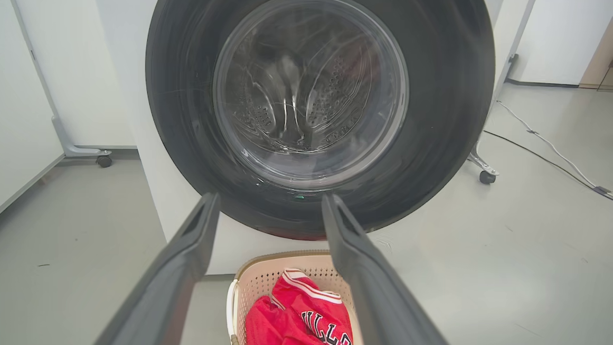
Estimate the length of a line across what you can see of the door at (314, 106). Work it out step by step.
Real span ≈ 47.3 cm
Opposite edges: (150, 106), (489, 106)
Span in the image = 489 - 150 = 339 px
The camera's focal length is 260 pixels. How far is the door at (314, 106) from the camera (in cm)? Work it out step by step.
Distance from the camera = focal length * real span / span in the image = 260 * 47.3 / 339 = 36.3 cm
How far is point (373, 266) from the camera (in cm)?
7.1
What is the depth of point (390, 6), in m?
0.32
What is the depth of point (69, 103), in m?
1.06
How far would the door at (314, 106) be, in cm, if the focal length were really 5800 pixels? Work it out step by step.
Distance from the camera = focal length * real span / span in the image = 5800 * 47.3 / 339 = 809.3 cm
